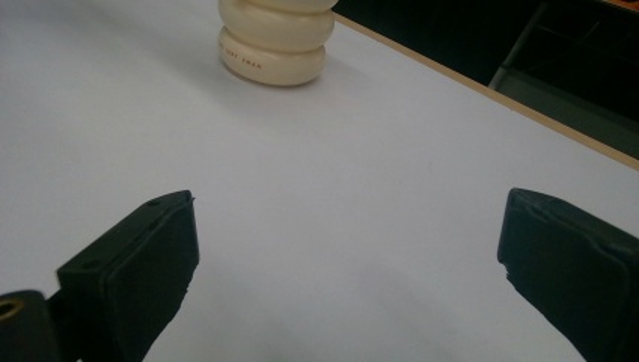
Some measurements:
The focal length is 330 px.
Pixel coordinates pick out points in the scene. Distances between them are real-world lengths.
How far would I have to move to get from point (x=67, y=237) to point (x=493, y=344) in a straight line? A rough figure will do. Approx. 0.21 metres
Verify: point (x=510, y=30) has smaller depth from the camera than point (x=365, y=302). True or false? False
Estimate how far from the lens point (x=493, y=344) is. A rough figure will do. Approx. 0.16 metres
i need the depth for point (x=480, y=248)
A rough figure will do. Approx. 0.21 metres
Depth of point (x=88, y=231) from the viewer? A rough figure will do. Approx. 0.16 metres
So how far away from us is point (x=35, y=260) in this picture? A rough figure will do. Approx. 0.14 metres
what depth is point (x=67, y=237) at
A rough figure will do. Approx. 0.15 metres
